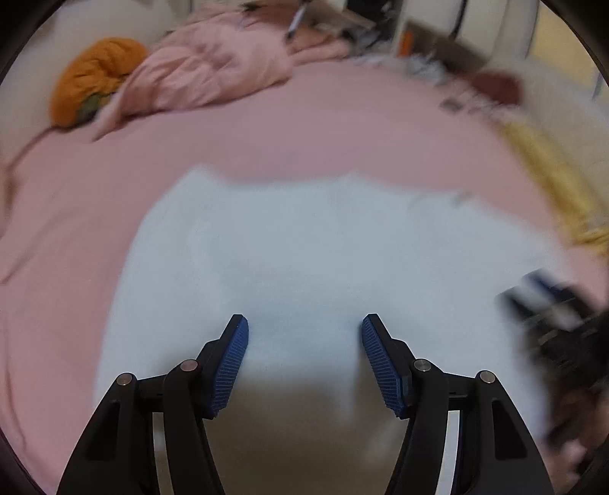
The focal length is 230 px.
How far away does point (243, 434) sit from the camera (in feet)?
0.310

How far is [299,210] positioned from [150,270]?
0.121 m

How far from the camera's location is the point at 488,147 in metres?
0.422

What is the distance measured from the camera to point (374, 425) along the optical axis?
0.334 feet

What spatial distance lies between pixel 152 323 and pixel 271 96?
1.444ft

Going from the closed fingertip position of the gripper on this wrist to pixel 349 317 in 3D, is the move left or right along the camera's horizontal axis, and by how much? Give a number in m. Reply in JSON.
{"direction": "right", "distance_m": 0.028}

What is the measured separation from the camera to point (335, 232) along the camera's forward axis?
17.5 cm

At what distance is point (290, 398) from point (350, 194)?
169 millimetres

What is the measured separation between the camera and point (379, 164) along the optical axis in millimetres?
263

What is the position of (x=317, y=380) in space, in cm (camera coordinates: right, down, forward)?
(0.7, 6.6, 11.5)

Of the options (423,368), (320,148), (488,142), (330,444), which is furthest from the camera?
(488,142)

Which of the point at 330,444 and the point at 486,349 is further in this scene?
the point at 486,349

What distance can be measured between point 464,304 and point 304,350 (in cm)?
13.3

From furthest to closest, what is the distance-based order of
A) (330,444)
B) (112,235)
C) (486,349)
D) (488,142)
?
(488,142), (112,235), (486,349), (330,444)

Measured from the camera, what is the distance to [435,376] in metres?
0.067

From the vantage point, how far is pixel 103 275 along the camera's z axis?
0.144 meters

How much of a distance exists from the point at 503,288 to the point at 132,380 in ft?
0.916

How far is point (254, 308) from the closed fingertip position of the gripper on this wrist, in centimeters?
3.0

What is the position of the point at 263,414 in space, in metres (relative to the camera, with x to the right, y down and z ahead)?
(-0.021, 0.081, 0.102)

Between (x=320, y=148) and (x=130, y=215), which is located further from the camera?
(x=320, y=148)

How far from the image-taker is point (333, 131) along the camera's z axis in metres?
0.301

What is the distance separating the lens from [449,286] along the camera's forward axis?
0.163m

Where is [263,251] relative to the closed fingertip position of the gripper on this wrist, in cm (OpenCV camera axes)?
(-2.7, -4.0, 2.6)

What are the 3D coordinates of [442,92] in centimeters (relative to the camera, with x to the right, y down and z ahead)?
(68.0, -81.7, 78.3)

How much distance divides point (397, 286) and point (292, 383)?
0.096 m

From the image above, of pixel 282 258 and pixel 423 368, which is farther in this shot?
pixel 282 258

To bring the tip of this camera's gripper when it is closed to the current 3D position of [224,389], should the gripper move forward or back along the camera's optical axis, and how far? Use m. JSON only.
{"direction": "back", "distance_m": 0.054}
